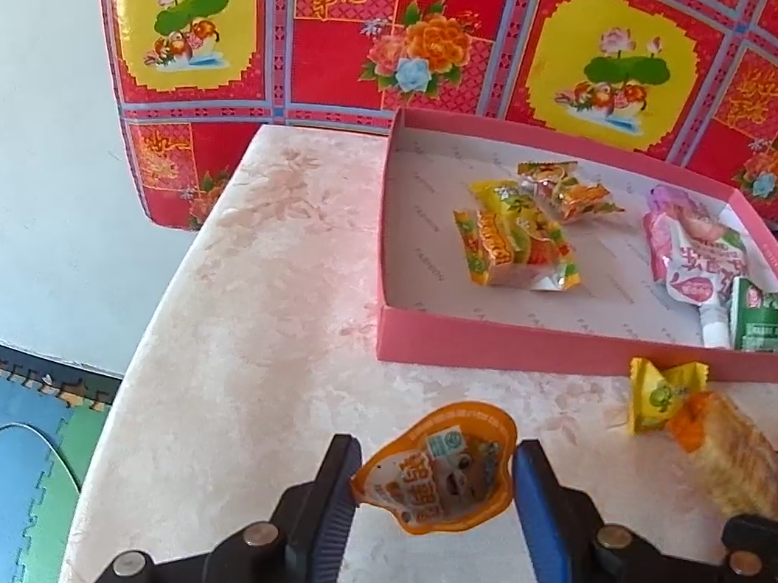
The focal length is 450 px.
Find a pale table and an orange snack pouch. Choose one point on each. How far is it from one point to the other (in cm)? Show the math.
Pale table: at (273, 346), depth ≈ 17.1 cm
Orange snack pouch: at (433, 468), depth ≈ 10.4 cm
Difference in the image plane ≈ 6.9 cm
Depth difference = 17.1 − 10.4 = 6.7 cm
Total distance = √(difference in the image plane² + depth difference²) = √(6.9² + 6.7²) = 9.6 cm
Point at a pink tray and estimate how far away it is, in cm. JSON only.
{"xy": [583, 341], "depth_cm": 16.6}
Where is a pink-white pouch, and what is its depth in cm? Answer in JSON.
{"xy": [695, 254], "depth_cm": 21.6}
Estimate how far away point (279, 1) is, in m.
0.213
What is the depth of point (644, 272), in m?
0.244
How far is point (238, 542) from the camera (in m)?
0.072
